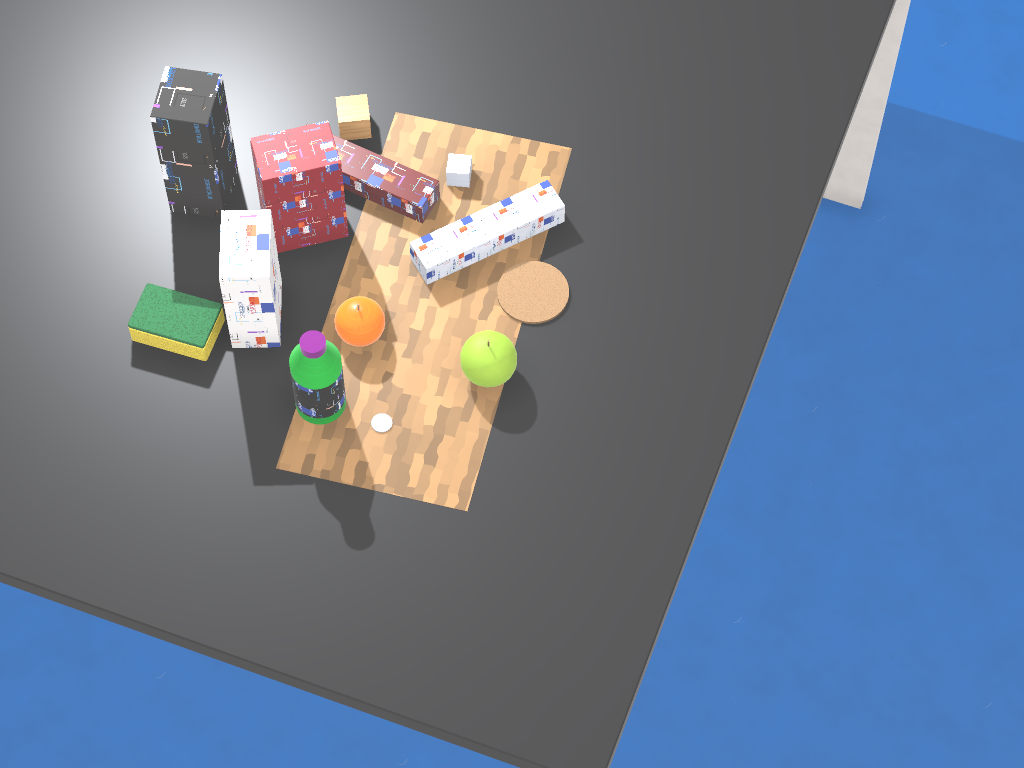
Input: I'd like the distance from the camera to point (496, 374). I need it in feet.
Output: 9.1 feet
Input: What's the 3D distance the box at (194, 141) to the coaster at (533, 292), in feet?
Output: 1.5 feet
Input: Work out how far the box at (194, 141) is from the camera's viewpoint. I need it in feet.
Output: 9.2 feet
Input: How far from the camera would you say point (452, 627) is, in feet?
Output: 8.8 feet
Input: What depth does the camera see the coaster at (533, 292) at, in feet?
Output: 9.5 feet
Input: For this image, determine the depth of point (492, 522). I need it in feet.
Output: 9.0 feet
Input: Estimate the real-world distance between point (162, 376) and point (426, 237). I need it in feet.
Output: 1.2 feet
